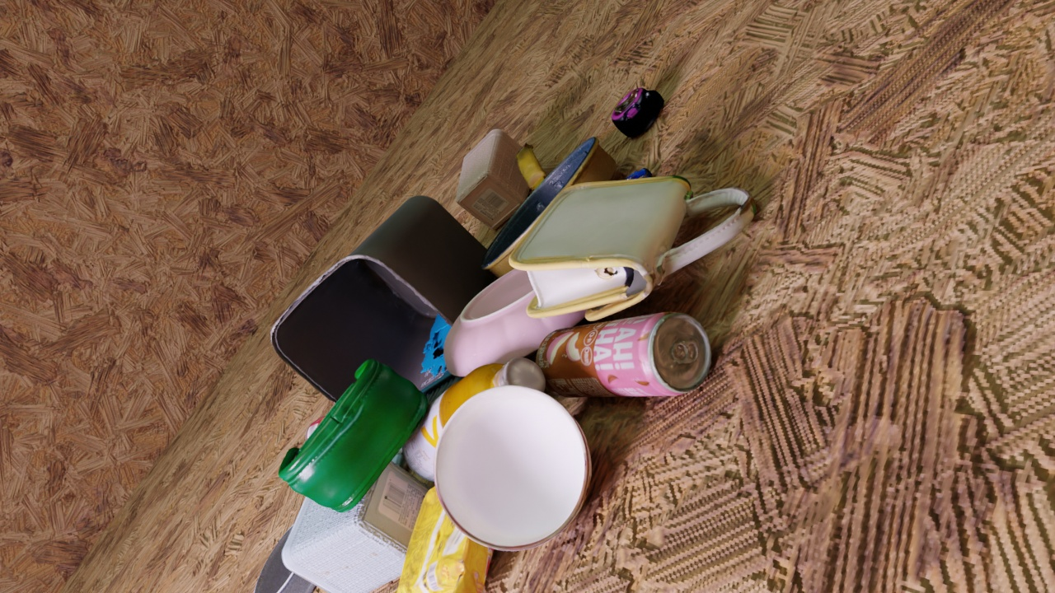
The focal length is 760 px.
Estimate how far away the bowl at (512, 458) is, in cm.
55.3
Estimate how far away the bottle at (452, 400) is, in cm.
65.2
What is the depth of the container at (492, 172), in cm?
112.2
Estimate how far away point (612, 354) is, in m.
0.538
